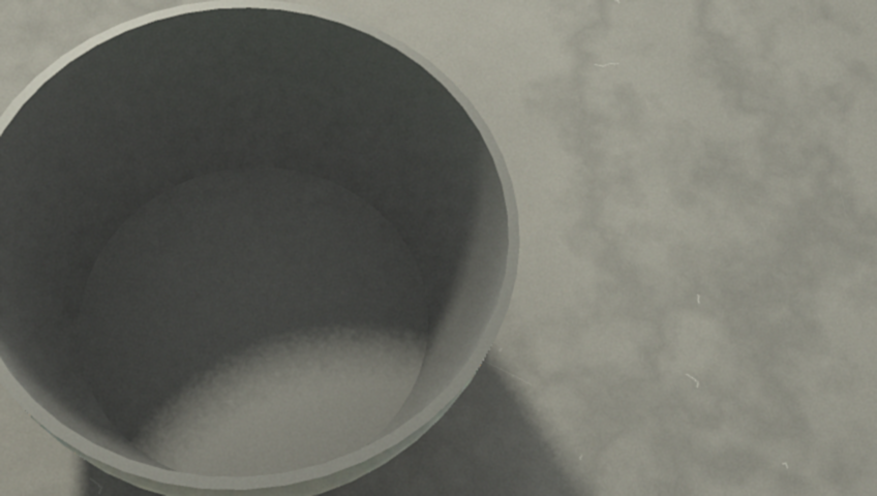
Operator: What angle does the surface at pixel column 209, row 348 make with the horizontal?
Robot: 0 deg
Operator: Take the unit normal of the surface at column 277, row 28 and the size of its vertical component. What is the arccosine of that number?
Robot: 87 deg
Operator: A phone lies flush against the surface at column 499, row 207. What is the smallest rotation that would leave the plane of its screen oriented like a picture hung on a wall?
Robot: 3 deg
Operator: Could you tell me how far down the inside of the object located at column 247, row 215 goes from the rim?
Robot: 57 millimeters
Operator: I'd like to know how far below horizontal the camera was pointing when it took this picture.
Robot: 62 deg
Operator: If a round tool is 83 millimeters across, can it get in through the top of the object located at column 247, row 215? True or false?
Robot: true
